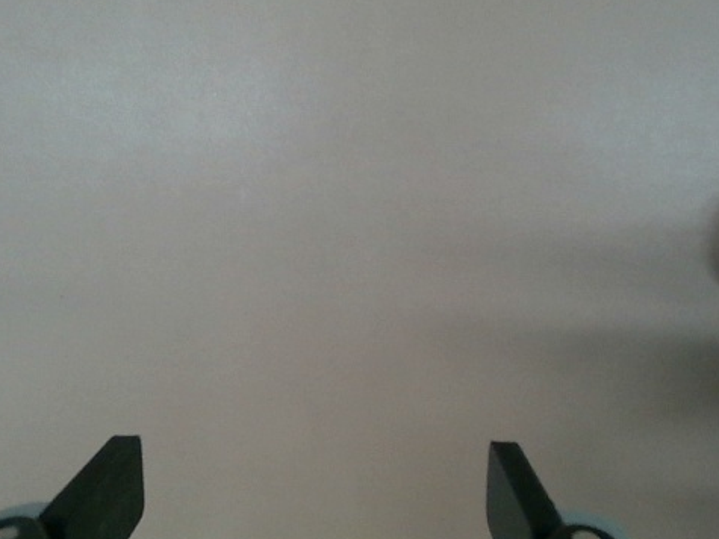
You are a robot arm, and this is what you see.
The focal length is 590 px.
sensor-to-point (692, 56) distance (mm): 566
d(point (692, 56), point (111, 91)) (mm): 576
estimated 3D distance, point (9, 380) to point (311, 236) (mm): 368
point (311, 236) distance from lens (mm): 602
point (156, 432) depth from viewpoint (mm): 642
point (318, 185) ↔ point (156, 447) distance (mm): 338
